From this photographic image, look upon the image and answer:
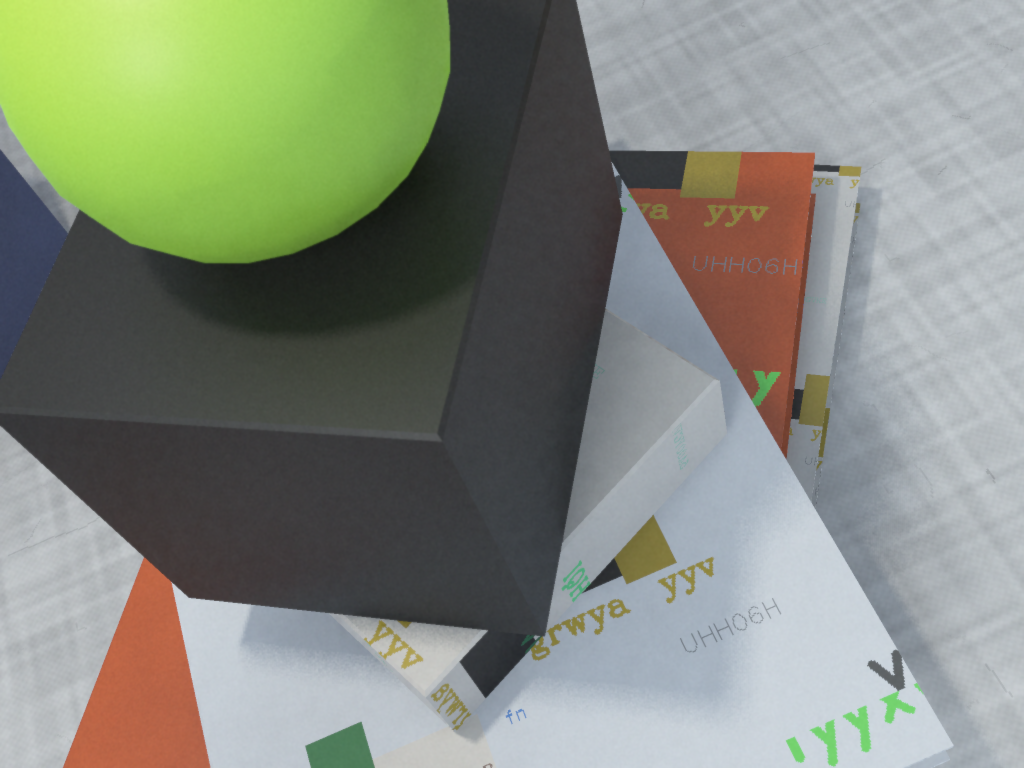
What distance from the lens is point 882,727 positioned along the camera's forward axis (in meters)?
0.247

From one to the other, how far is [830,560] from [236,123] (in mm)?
165

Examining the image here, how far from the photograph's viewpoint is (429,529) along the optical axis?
210 millimetres

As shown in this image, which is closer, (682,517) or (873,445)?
(682,517)

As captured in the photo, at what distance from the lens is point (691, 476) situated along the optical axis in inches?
11.25

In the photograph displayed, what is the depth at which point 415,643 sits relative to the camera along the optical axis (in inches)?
9.89

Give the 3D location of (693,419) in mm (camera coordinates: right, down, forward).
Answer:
(40, 8, 270)

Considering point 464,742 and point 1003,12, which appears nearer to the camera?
point 464,742

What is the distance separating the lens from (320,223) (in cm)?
18.1

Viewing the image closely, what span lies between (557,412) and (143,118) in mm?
110

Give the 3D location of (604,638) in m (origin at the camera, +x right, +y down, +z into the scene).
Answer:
(0.020, 0.055, 0.269)

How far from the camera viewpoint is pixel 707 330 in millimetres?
306

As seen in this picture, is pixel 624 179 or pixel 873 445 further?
pixel 624 179

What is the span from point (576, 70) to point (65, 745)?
225mm

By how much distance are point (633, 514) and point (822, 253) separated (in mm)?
114

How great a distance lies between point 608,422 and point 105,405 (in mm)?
112

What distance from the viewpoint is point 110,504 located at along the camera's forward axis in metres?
0.228

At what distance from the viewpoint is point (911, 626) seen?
0.302 metres

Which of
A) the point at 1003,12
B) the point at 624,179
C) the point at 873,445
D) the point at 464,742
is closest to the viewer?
the point at 464,742

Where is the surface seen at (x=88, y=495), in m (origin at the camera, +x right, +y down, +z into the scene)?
(-0.077, 0.020, 0.227)

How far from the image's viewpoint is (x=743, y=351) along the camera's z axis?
31.3 centimetres

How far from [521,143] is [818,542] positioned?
11.5cm

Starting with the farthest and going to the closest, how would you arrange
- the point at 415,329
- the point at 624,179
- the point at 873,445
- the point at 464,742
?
the point at 624,179 → the point at 873,445 → the point at 464,742 → the point at 415,329
